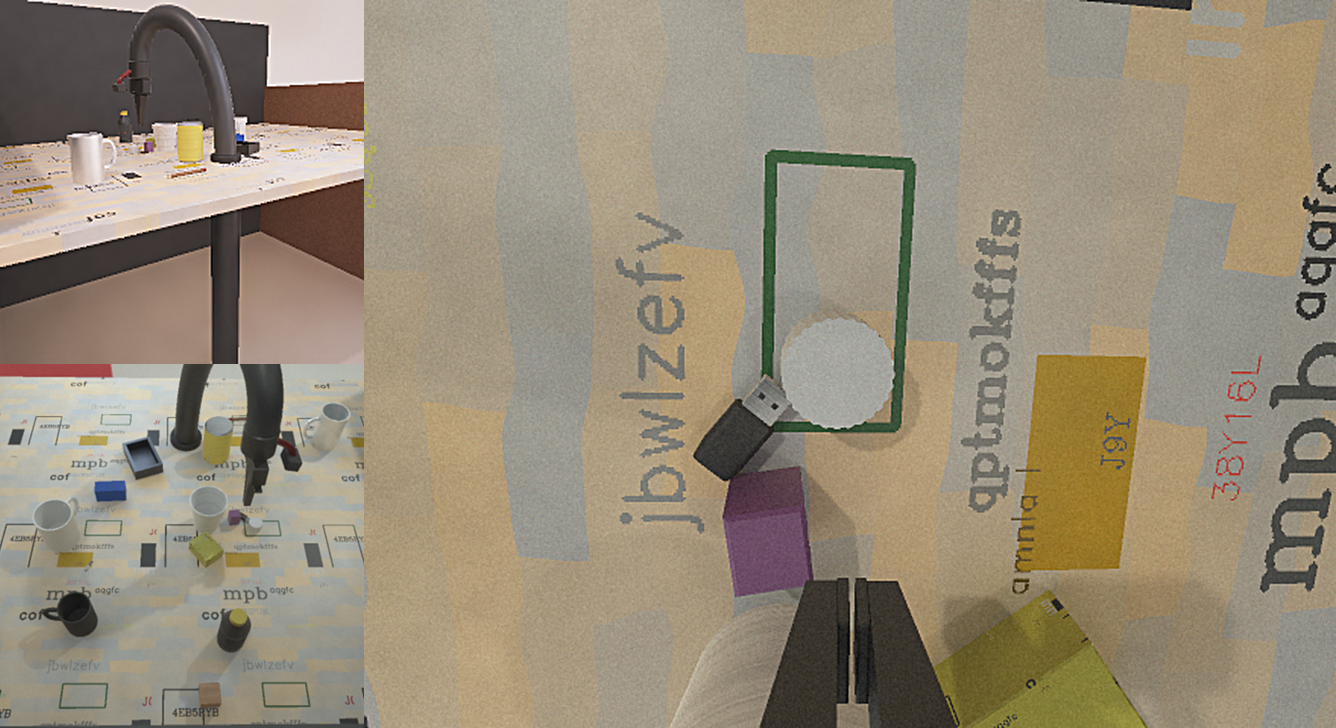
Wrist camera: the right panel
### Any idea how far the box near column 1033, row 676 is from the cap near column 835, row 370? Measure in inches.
About 4.7 inches apart.

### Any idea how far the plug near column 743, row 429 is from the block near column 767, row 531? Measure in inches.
About 1.4 inches apart.

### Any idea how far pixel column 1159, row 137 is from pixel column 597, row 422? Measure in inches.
About 8.1 inches apart.

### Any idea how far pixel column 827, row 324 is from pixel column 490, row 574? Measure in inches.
About 5.6 inches apart.

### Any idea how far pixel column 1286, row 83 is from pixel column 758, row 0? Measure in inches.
About 6.8 inches apart.

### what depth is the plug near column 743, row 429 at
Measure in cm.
Around 20.0 centimetres.

